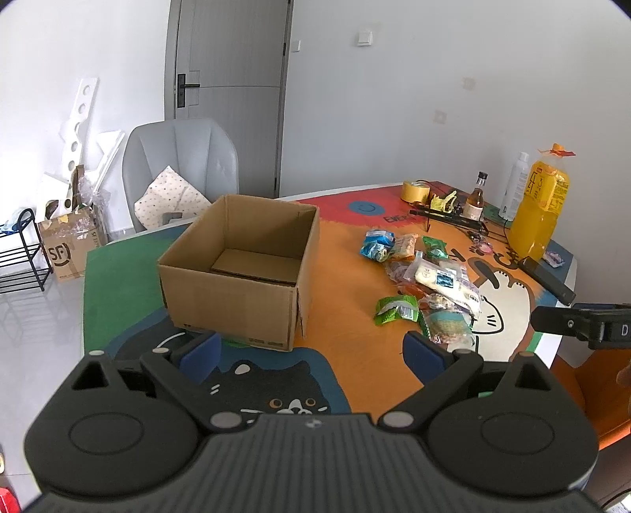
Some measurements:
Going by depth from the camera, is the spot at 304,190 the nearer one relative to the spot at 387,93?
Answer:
no
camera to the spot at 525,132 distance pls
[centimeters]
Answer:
75
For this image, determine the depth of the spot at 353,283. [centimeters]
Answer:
46
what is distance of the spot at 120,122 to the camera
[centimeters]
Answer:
140
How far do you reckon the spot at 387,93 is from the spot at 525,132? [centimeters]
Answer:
71
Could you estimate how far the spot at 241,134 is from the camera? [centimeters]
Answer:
196
